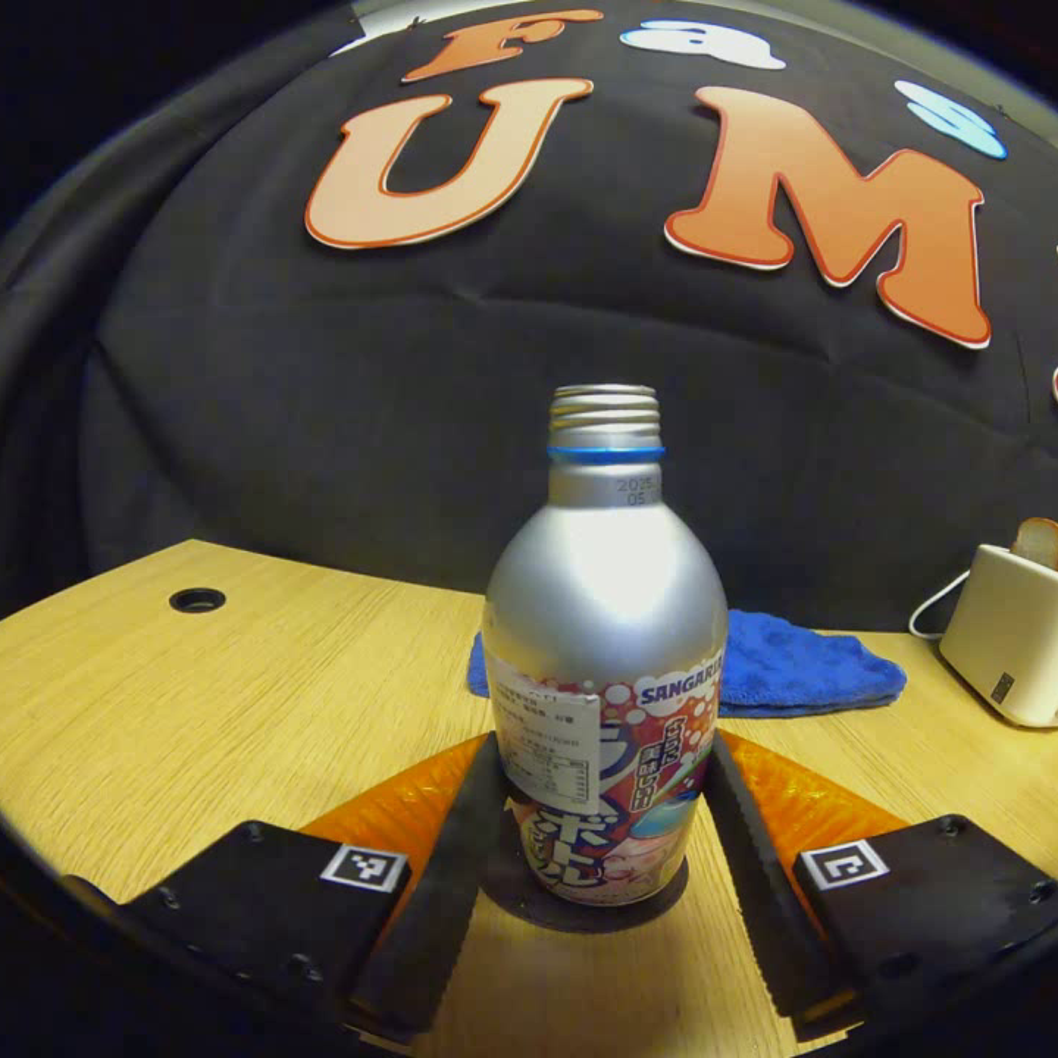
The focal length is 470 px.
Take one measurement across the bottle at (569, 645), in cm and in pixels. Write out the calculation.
True size ≈ 5.4 cm
Endpoints: (484, 645), (723, 645)
Size in pixels = 723 − 484 = 239 px
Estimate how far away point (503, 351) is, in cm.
33.2
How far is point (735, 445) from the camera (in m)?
0.361
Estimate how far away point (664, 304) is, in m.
0.319
